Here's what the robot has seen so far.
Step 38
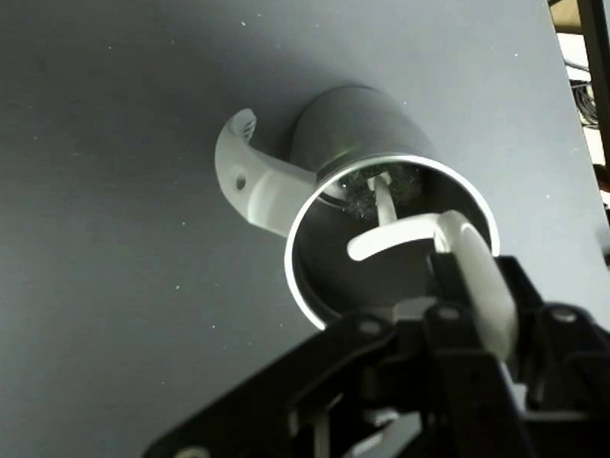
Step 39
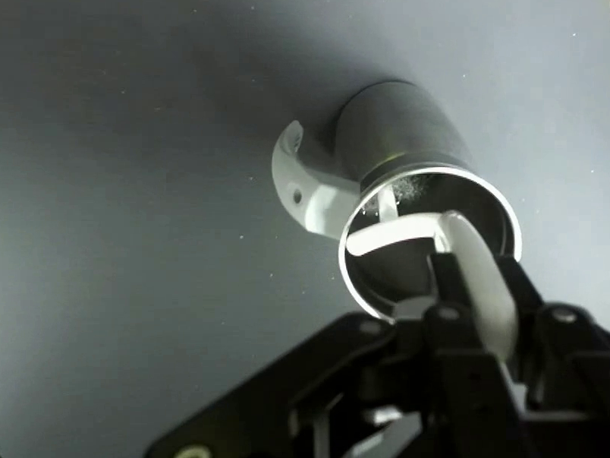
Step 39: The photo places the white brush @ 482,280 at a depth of 14.2 cm.
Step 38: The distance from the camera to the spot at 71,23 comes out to 41.0 cm.
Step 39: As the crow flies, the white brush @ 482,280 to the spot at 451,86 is 33.9 cm.
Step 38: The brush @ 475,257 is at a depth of 15.3 cm.
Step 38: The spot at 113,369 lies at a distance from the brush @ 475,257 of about 42.5 cm.
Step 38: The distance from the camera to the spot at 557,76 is 41.5 cm.
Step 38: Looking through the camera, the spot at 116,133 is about 43.6 cm away.
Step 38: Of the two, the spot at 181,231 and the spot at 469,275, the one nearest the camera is the spot at 469,275.
